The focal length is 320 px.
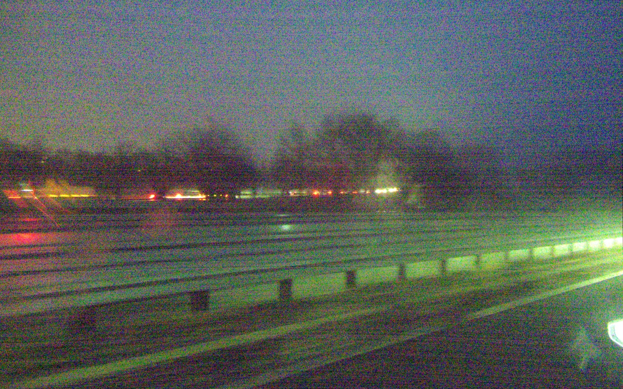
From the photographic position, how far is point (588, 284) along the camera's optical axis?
6000 millimetres

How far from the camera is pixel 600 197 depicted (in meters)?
69.9

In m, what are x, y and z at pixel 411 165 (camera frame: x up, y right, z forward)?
(3.95, 12.69, 41.67)

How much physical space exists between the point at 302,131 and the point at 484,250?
4435 cm

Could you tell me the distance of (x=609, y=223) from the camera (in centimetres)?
908

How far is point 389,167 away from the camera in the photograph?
36717 millimetres

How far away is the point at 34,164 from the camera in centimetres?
5129

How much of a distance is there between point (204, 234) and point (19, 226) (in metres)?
1.40

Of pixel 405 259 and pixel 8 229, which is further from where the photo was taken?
pixel 405 259

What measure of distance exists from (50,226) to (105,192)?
13373 mm

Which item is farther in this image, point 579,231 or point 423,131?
point 423,131

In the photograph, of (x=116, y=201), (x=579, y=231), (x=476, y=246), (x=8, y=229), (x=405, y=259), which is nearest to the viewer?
(x=8, y=229)

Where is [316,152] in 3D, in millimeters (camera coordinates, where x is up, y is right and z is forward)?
(5119, 327, 38687)

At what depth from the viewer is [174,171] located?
39.5 m

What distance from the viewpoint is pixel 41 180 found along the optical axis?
54888 mm

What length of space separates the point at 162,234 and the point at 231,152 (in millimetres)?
42889

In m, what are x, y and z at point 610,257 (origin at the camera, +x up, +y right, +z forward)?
(-1.49, 7.61, 8.20)

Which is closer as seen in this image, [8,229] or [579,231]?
[8,229]

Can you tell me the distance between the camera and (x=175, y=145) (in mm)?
40817

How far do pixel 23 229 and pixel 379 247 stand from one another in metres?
3.76

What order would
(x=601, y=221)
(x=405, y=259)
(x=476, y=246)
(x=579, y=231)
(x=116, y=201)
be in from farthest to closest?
(x=116, y=201) > (x=601, y=221) > (x=579, y=231) > (x=476, y=246) > (x=405, y=259)

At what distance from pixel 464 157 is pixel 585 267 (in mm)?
51089

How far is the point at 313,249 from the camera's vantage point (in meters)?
3.87
